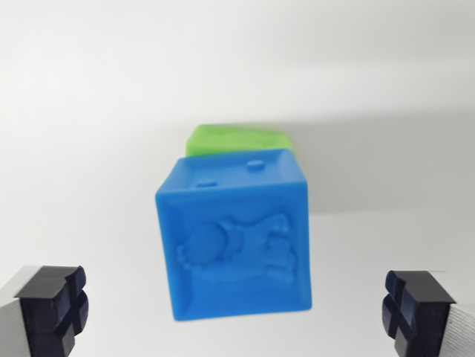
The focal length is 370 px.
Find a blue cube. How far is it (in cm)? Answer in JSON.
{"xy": [233, 210], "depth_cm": 13.7}
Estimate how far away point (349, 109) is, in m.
0.22
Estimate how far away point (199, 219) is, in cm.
13.7
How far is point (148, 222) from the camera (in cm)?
24.5
